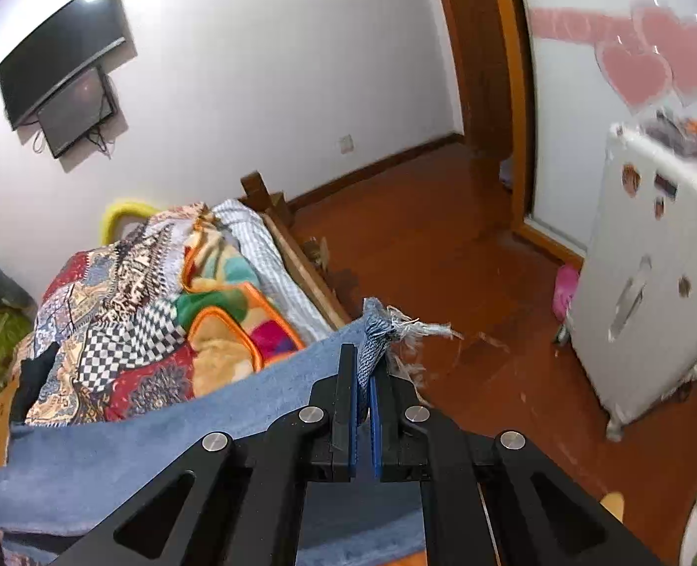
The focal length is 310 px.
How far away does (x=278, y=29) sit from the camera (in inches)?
43.10

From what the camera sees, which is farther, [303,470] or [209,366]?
[209,366]

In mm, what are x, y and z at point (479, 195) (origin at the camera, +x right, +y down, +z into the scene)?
(657, -441, 1401)

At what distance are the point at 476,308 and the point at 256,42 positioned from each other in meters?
1.520

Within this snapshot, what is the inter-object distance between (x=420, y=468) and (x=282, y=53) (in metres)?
1.666

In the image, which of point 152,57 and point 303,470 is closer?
point 303,470

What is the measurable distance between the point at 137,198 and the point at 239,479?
1.631m

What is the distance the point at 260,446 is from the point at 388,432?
0.034m

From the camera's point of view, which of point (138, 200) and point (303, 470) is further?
point (138, 200)

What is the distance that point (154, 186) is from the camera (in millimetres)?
1256

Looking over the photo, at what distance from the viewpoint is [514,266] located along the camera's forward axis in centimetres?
100.8

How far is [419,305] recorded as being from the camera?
1011 millimetres

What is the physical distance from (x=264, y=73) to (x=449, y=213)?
3.746ft

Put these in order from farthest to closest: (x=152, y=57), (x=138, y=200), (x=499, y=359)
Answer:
(x=138, y=200) > (x=152, y=57) > (x=499, y=359)

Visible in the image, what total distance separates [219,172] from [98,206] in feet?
2.235

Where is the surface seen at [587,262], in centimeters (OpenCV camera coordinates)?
(54.3, -4.6, 54.4)

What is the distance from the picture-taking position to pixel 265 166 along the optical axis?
59.40 inches

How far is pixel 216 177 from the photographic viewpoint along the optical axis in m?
1.406

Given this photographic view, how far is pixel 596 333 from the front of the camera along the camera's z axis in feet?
1.797

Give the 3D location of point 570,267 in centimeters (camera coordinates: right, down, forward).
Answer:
(77.7, -5.3, 87.0)

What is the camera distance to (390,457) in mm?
67

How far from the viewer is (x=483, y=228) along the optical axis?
1213 millimetres

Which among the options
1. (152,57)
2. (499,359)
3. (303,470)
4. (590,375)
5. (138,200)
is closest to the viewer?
(303,470)
